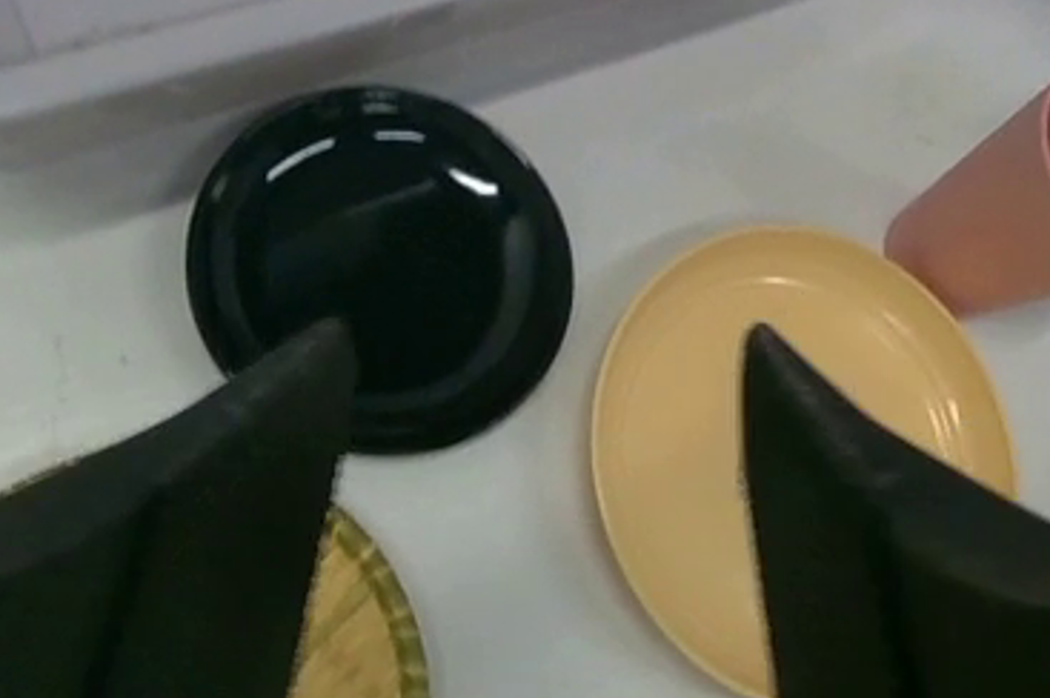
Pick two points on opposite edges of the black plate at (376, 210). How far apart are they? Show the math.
Real size ≈ 14.8 cm
Edge pixels: (217, 166), (551, 361)
Apparent size = √((551 - 217)² + (361 - 166)²) = 387 px
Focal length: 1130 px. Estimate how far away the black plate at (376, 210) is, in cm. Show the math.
Depth = focal length × real size / apparent size = 1130 × 14.8 / 387 = 43.2 cm
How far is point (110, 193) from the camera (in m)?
0.425
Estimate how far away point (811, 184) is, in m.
0.539
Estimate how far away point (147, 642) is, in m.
0.082
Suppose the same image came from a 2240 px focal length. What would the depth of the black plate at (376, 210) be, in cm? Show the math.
Depth = focal length × real size / apparent size = 2240 × 14.8 / 387 = 85.7 cm
